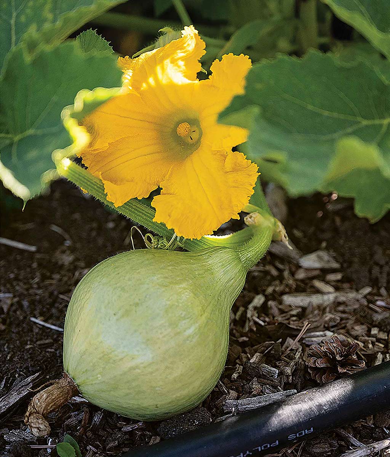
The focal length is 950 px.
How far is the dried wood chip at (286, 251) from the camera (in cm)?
86.9
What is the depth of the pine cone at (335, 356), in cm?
71.1
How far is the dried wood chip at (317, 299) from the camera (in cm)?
81.4
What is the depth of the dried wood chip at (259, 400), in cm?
68.7
